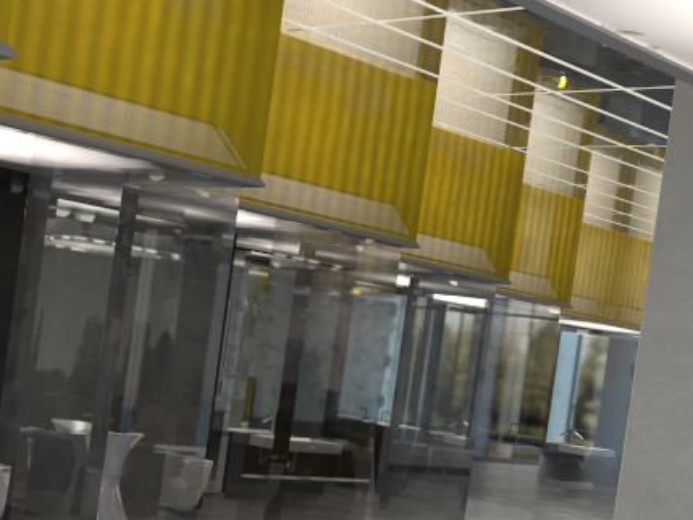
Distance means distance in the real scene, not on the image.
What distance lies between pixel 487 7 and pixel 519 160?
28.5 ft

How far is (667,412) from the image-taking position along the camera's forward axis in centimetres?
1217

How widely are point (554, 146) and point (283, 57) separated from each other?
23.8ft

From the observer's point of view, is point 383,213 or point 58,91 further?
point 383,213

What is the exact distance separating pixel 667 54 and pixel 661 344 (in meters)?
4.85

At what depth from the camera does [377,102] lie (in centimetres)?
1710

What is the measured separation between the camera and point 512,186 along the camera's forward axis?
892 inches

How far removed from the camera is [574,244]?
27.6 meters

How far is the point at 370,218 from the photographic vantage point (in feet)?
56.3

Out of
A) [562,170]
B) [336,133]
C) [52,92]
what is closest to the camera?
[52,92]

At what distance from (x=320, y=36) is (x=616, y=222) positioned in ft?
52.1

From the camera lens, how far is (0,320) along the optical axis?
571 inches

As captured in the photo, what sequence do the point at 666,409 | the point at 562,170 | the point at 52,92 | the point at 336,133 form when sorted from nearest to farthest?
the point at 52,92
the point at 666,409
the point at 336,133
the point at 562,170

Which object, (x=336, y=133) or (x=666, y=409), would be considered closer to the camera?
(x=666, y=409)

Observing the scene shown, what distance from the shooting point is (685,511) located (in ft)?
39.3

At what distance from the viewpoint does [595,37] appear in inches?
296

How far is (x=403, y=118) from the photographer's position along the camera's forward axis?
690 inches

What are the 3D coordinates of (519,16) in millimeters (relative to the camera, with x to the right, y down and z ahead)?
(1583, -2339, 14477)

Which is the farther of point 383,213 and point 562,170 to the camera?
point 562,170

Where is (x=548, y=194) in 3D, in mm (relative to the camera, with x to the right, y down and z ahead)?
(3454, -1132, 26692)

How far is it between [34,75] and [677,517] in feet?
20.5

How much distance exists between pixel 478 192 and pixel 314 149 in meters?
6.16

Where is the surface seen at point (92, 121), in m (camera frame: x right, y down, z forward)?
(-2.06, -1.15, 11.36)
